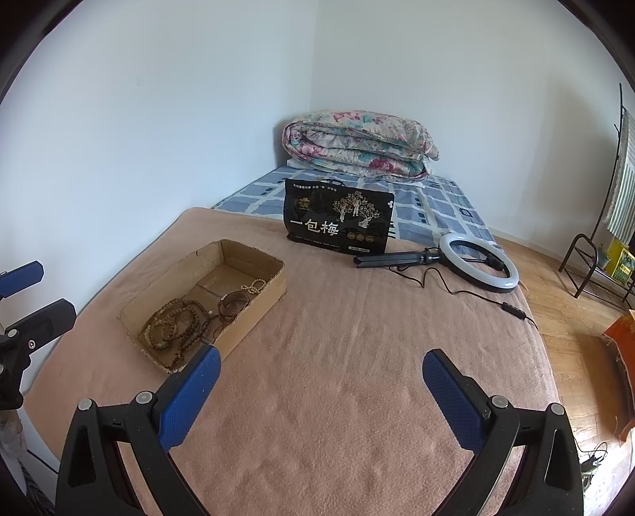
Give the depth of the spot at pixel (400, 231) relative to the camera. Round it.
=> Roughly 68 cm.
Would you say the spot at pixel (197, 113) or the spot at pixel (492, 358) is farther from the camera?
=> The spot at pixel (197, 113), it's more distant.
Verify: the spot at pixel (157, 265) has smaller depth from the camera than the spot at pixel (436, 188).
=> yes
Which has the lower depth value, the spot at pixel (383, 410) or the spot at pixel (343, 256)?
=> The spot at pixel (383, 410) is nearer the lens.
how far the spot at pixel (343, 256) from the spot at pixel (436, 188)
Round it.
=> Looks like 91 cm.
